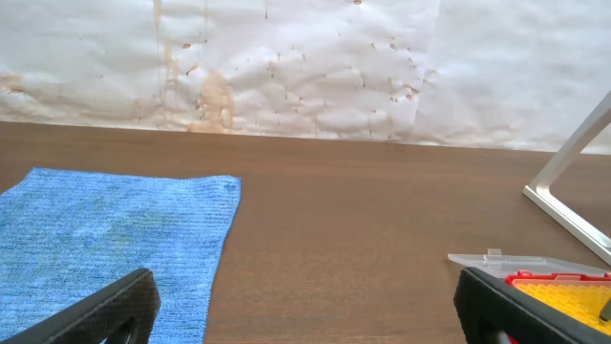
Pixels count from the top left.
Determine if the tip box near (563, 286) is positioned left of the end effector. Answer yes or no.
No.
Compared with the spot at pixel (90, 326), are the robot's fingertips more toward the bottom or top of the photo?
The robot's fingertips are closer to the top edge than the spot at pixel (90, 326).
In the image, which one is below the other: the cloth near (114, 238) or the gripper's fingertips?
In the image, the gripper's fingertips are below the cloth near (114, 238).
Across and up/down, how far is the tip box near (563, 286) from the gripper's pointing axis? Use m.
You'd move 0.237 m to the right and 0.147 m down.
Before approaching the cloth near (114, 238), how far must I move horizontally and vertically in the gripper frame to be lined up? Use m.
Aligning the claw with the cloth near (114, 238) in gripper coordinates takes 0.217 m to the left and 0.143 m down.
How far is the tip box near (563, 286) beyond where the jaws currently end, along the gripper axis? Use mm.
Something like 153 mm.
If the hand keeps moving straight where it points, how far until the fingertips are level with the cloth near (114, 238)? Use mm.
188 mm from the fingertips.
